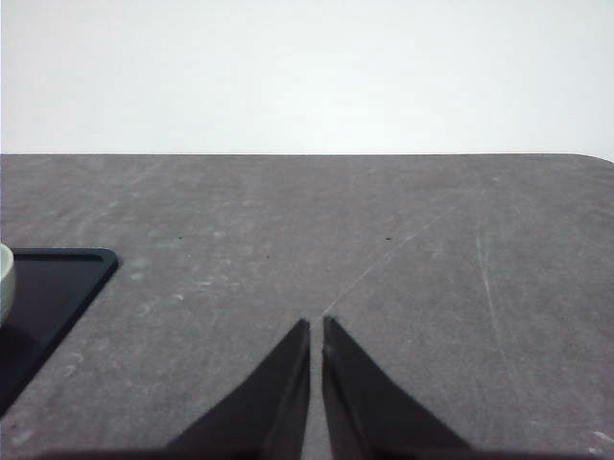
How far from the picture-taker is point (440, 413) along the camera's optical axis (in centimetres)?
27.1

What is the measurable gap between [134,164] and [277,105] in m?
0.25

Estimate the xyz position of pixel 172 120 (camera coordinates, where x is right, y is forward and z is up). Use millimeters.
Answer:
(-233, 709, 177)

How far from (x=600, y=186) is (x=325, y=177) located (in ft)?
1.25

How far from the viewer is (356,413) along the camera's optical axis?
3.01 inches

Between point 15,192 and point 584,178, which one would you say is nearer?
point 15,192

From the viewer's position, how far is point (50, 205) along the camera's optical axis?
55.0 cm

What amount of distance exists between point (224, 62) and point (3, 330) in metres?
0.48

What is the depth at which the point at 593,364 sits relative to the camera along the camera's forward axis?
308 millimetres

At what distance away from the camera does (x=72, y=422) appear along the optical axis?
26.6 centimetres

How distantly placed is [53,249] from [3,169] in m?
0.34

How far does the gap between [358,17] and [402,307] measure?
464 mm

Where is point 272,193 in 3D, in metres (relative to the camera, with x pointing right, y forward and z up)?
(-0.058, 0.588, 0.049)

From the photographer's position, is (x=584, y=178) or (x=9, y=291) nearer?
(x=9, y=291)

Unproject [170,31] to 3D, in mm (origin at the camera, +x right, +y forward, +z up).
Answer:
(-215, 648, 294)

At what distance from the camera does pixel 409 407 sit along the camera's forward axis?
7.8 cm

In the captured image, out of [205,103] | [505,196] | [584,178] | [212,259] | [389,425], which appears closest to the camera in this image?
[389,425]

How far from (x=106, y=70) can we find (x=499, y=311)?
650 mm

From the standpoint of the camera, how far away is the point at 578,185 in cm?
60.7

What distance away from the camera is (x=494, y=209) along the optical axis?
538 mm

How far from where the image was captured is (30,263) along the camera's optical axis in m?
0.42

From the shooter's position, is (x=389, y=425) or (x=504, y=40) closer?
(x=389, y=425)

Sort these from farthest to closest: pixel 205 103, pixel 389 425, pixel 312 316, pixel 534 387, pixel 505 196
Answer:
pixel 205 103
pixel 505 196
pixel 312 316
pixel 534 387
pixel 389 425
